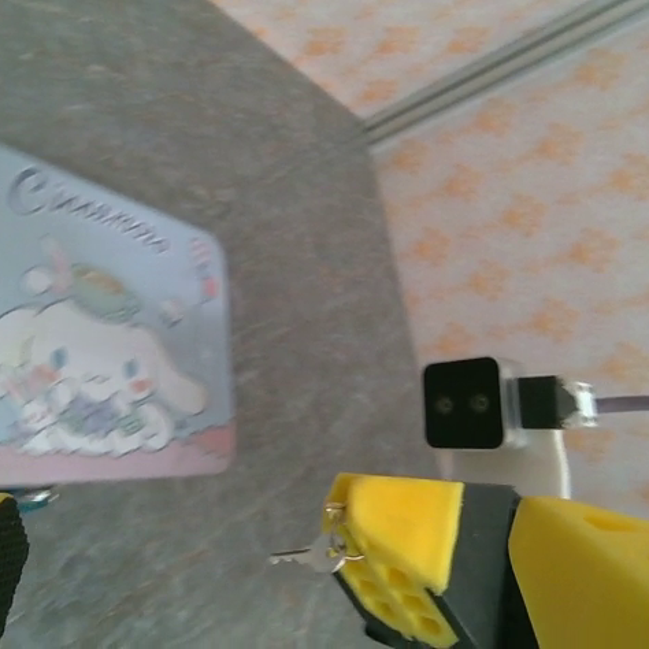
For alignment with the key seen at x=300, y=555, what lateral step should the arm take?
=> 1.3cm right
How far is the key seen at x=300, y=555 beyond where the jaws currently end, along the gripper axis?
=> 7.5cm
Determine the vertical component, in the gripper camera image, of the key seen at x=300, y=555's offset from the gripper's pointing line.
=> 9.5cm down
